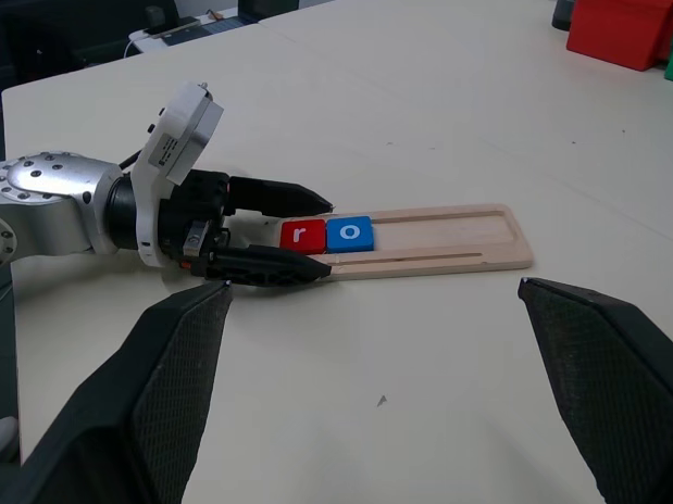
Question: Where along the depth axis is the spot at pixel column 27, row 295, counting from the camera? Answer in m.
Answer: about 0.285 m

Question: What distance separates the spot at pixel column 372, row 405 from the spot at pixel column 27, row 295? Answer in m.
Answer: about 0.242 m

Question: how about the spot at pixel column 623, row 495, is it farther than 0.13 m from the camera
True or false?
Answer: false

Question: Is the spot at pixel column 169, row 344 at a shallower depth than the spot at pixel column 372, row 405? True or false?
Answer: true

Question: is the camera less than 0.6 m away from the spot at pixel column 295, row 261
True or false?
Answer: true

